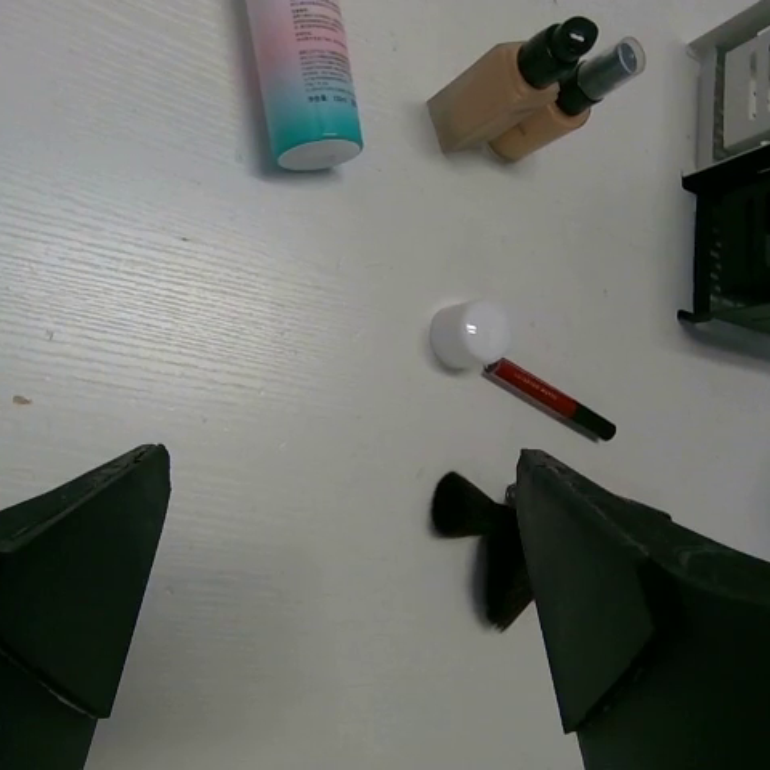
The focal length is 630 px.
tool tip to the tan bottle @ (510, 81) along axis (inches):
9.1
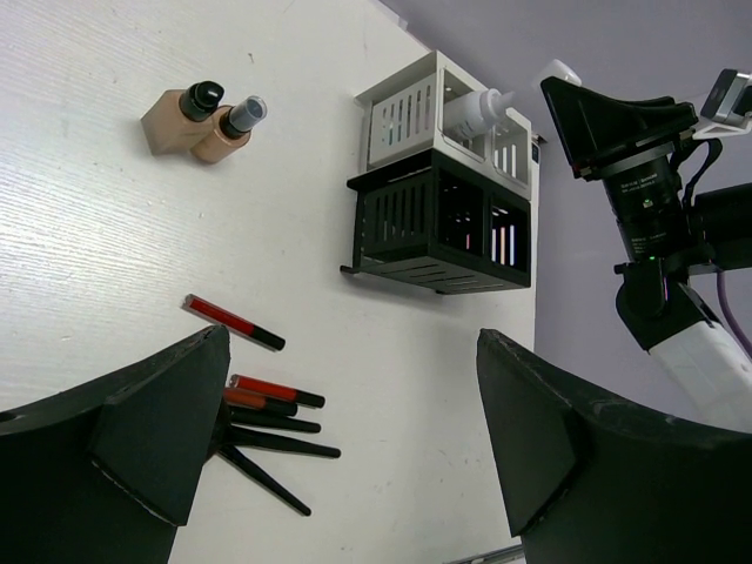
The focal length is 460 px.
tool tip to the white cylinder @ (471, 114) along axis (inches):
13.8
